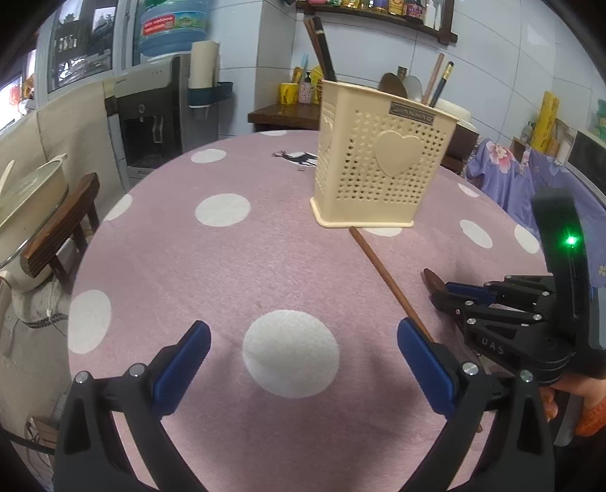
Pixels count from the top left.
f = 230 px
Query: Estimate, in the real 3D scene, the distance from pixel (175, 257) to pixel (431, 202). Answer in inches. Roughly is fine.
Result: 15 in
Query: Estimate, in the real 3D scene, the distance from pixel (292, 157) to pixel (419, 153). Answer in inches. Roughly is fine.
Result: 10 in
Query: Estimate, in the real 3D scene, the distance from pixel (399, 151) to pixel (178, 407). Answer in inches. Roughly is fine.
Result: 11 in
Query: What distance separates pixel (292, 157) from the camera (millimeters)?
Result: 401 mm
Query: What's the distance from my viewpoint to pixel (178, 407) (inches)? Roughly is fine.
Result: 4 in
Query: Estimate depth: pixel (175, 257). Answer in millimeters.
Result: 203 mm
